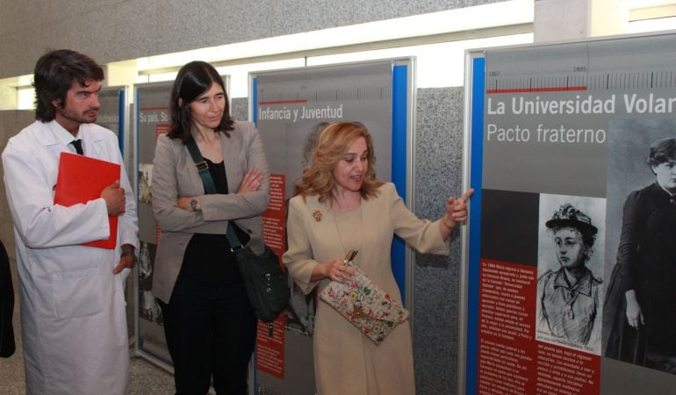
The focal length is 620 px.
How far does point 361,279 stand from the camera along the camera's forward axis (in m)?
2.17

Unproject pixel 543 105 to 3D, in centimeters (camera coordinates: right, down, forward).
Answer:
(64, -29, 193)

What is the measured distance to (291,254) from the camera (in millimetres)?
2342

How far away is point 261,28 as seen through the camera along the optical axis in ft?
11.2

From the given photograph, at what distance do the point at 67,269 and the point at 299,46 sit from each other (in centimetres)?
163

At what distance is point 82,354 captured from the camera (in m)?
2.51

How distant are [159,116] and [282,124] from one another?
4.35 ft

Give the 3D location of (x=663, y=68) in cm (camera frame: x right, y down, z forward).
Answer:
(89, -35, 169)

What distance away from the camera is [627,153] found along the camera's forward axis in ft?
5.84

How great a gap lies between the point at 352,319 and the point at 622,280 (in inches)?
35.4

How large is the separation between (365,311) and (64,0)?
15.4ft

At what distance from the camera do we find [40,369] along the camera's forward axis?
8.31 ft

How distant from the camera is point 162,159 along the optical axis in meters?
2.56

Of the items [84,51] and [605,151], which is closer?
[605,151]

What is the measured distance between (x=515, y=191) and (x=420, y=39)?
1033mm

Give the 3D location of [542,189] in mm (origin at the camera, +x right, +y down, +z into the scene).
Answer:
(648, -26, 1969)

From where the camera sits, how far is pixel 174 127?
8.44ft

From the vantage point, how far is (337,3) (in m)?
2.97

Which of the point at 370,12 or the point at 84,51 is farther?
the point at 84,51

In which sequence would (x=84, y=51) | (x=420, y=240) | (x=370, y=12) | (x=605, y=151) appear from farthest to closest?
(x=84, y=51) → (x=370, y=12) → (x=420, y=240) → (x=605, y=151)

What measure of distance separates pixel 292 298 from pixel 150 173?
1591 millimetres

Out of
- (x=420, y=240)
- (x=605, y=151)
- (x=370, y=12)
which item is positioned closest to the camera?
(x=605, y=151)

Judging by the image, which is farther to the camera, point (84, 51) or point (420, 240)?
point (84, 51)
